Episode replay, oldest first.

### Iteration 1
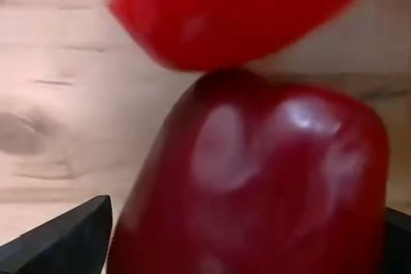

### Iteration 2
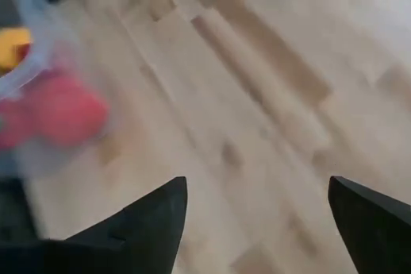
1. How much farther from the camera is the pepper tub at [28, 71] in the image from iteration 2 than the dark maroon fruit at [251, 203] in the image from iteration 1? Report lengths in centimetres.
14.0
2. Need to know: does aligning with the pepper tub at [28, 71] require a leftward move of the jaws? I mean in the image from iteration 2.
yes
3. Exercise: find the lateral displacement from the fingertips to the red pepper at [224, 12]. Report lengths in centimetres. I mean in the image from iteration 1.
0.6 to the left
